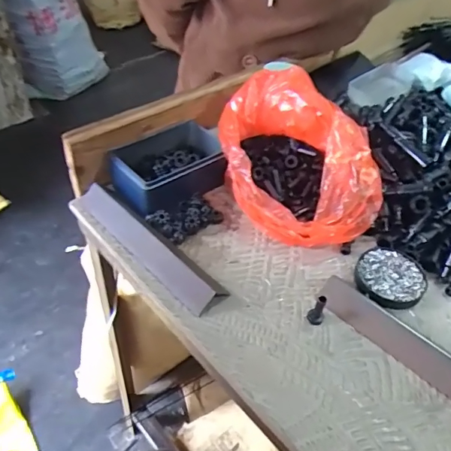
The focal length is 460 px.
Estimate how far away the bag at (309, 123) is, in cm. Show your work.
Edge pixels: (300, 67), (300, 246)
Real size ≈ 24.2 cm
Size in the image = 246 − 67 = 179 px
Distance = focal length × real size / size in the image = 460 × 24.2 / 179 = 62.2 cm
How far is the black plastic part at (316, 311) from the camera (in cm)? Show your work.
Edge pixels: (320, 295), (314, 325)
Real size ≈ 3.3 cm
Size in the image = √((320 − 314)² + (325 − 295)²) = 31 px
Distance = focal length × real size / size in the image = 460 × 3.3 / 31 = 49.0 cm
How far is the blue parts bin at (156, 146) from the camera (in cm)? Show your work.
Edge pixels: (114, 189), (220, 147)
Real size ≈ 16.1 cm
Size in the image = √((220 − 114)² + (189 − 147)²) = 114 px
Distance = focal length × real size / size in the image = 460 × 16.1 / 114 = 65.0 cm
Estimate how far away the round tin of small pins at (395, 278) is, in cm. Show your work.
Edge pixels: (354, 278), (426, 278)
Real size ≈ 8.9 cm
Size in the image = 426 − 354 = 72 px
Distance = focal length × real size / size in the image = 460 × 8.9 / 72 = 56.9 cm
